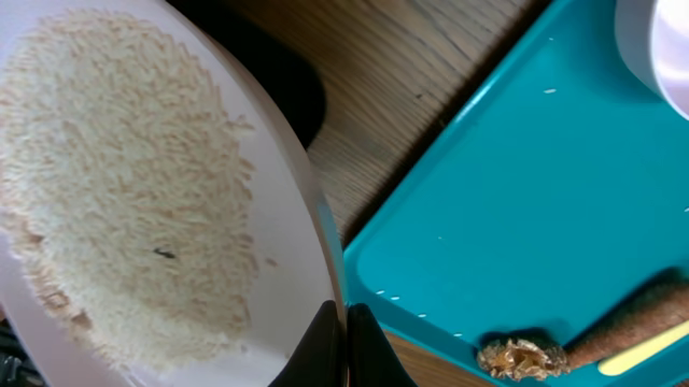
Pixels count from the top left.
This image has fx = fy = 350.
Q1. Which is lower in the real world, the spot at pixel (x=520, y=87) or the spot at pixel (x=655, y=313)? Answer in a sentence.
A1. It's the spot at pixel (x=520, y=87).

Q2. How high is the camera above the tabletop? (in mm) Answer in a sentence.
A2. It's 203 mm up.

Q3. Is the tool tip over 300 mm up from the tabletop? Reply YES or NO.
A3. NO

